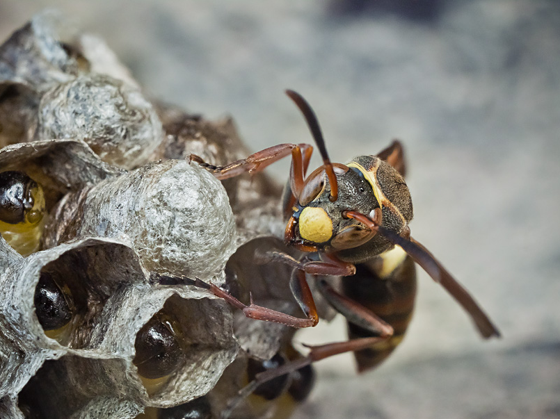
Query: What distance separates the wasp seen at 344,247 from the camera? [cm]
Result: 3.6 cm
